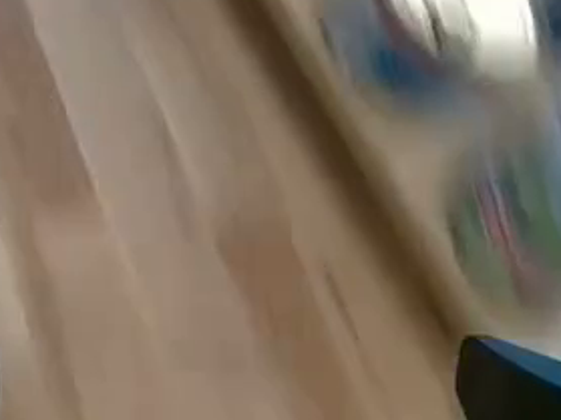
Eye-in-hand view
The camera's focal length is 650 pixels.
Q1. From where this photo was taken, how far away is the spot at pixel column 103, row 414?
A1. About 0.242 m.

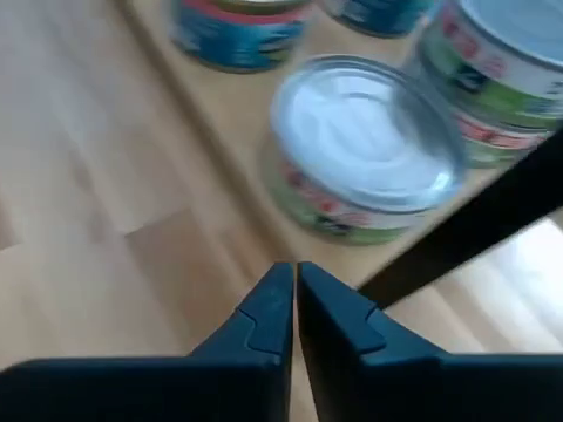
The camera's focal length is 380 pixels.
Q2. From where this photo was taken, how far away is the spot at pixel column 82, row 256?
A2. About 0.194 m.

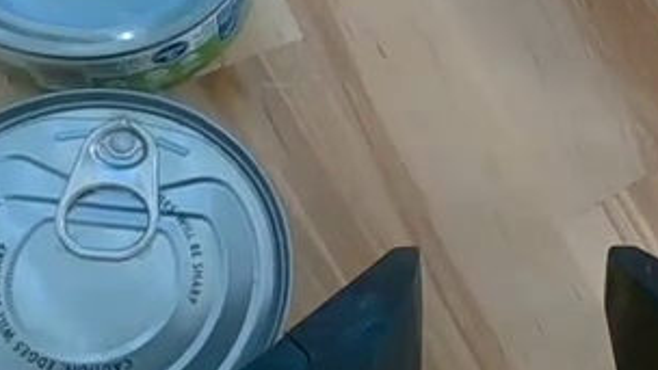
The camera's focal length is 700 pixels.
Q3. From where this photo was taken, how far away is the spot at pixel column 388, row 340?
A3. About 0.078 m.

